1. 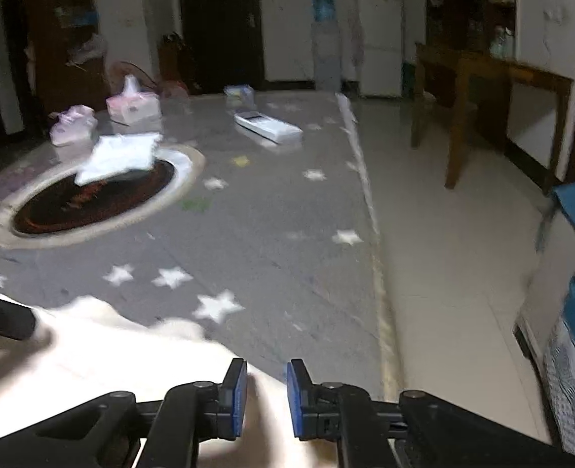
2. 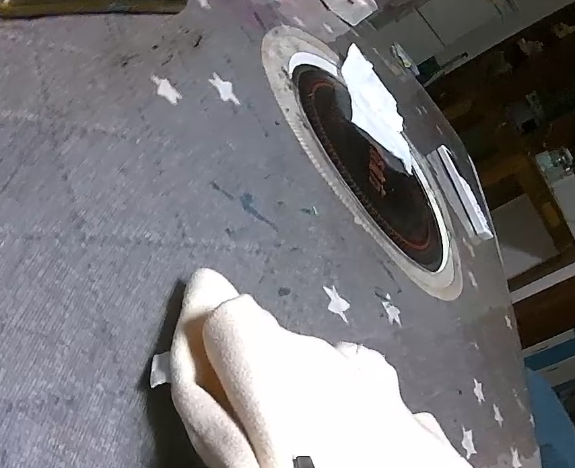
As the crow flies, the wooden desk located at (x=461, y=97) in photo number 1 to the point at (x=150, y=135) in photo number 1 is 171 cm.
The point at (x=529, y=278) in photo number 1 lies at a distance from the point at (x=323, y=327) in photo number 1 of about 146 cm.
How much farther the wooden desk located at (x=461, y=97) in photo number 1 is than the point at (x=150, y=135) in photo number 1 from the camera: 114 cm.
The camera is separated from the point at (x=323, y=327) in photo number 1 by 23 cm.
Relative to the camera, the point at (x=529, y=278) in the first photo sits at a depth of 131 cm.
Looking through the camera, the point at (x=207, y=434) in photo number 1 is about 8 cm away.
